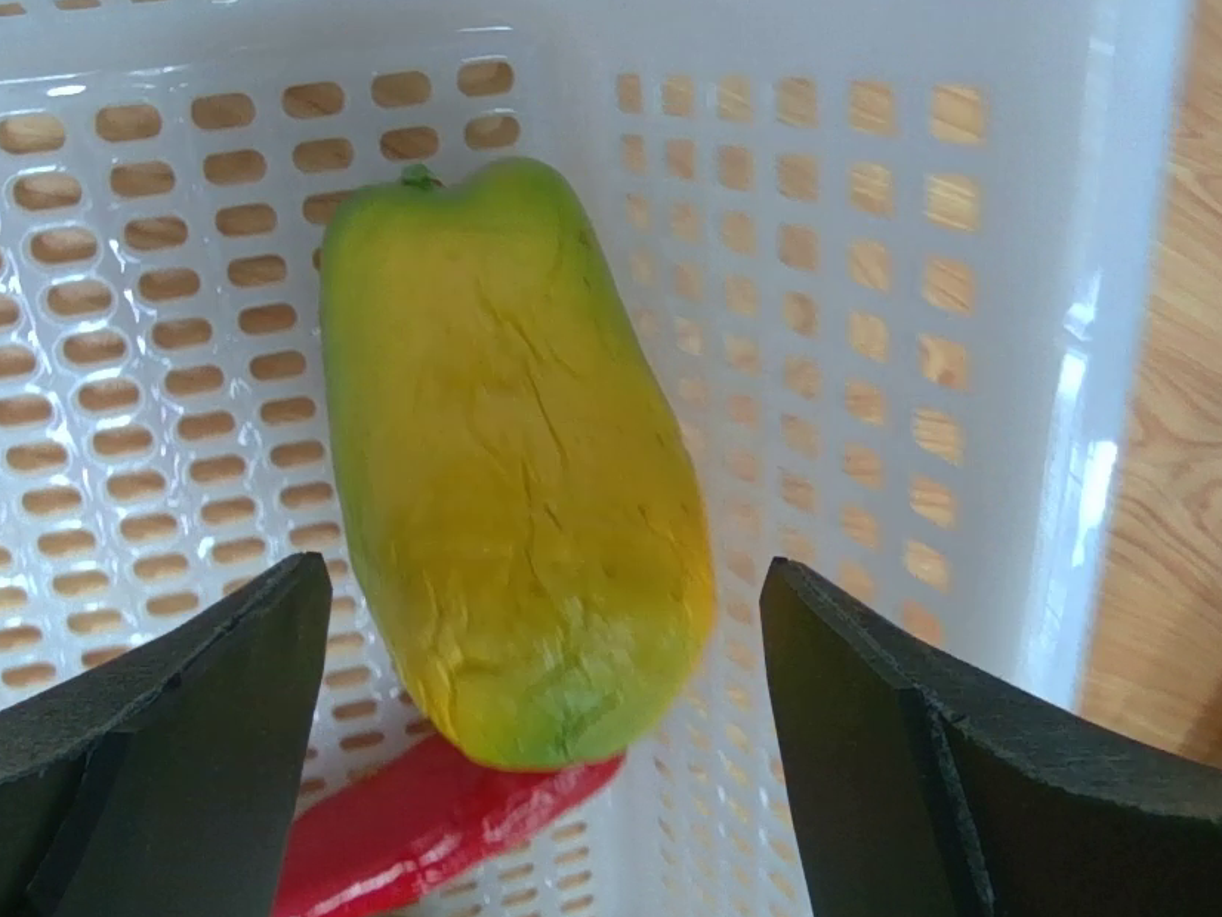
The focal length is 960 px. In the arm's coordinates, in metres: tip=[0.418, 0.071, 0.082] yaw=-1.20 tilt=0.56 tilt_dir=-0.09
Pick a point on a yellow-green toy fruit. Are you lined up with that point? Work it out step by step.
Yellow-green toy fruit: pixel (520, 494)
Spot straight below the gripper: (545, 579)
Gap right in the image ~ -0.003 m
Gap up in the image ~ 0.013 m
Image right, in the arm's axes = (cos(yaw), sin(yaw)) = (cos(-1.20), sin(-1.20)) = (0.362, -0.932)
Image up, in the arm's axes = (-sin(yaw), cos(yaw)) = (0.932, 0.362)
Move = gap right * image right + gap up * image up = -0.003 * (0.362, -0.932) + 0.013 * (0.932, 0.362) = (0.011, 0.008) m
Goal = tip + move = (0.418, 0.071) + (0.011, 0.008) = (0.429, 0.079) m
Distance to move = sqrt(0.011**2 + 0.008**2) = 0.014 m
Lined up (within 0.02 m)? 0.014 < 0.02, so yes
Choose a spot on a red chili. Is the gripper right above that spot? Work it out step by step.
Red chili: pixel (409, 827)
Spot straight below the gripper: (545, 579)
Gap right in the image ~ -0.019 m
Gap up in the image ~ -0.080 m
Image right, in the arm's axes = (cos(yaw), sin(yaw)) = (cos(-1.20), sin(-1.20)) = (0.362, -0.932)
Image up, in the arm's axes = (-sin(yaw), cos(yaw)) = (0.932, 0.362)
Move = gap right * image right + gap up * image up = -0.019 * (0.362, -0.932) + (-0.080) * (0.932, 0.362) = (-0.081, -0.011) m
Goal = tip + move = (0.418, 0.071) + (-0.081, -0.011) = (0.337, 0.060) m
Distance to move = sqrt((-0.081)**2 + (-0.011)**2) = 0.082 m
Lined up (within 0.02 m)? 0.082 >= 0.02, so no
